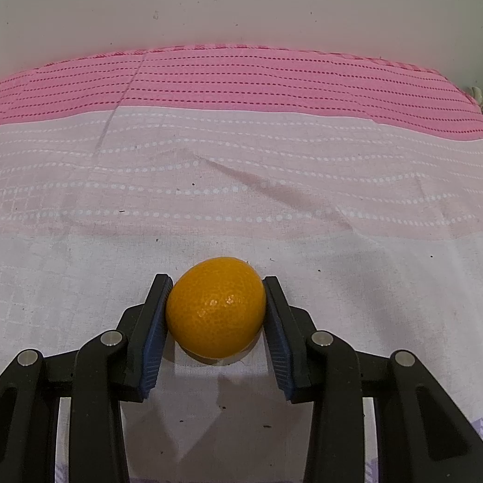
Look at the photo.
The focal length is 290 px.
Which way the cloth at (45, 191) moves to reach the orange at (215, 306), left or right in the image: right.
Pushing the orange at (215, 306) to the cloth at (45, 191) moves it, in depth from the camera, farther
The answer for where the cloth at (45, 191) is vertically in the image relative to the orange at (215, 306) is up.
